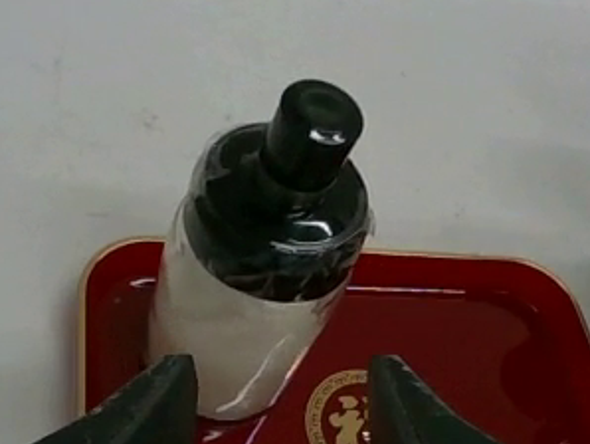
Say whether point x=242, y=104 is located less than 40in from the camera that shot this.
yes

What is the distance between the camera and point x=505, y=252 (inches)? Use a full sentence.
In camera coordinates, point x=505, y=252 has a depth of 16.5in.

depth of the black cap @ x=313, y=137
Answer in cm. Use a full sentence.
The distance from the camera to the black cap @ x=313, y=137 is 21.2cm.

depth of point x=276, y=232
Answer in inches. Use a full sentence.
Measured from the camera, point x=276, y=232 is 9.0in away.

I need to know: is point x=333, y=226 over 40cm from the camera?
no

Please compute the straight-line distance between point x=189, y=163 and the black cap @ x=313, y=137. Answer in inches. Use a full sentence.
Measured in 3D, the distance from point x=189, y=163 to the black cap @ x=313, y=137 is 7.4in.

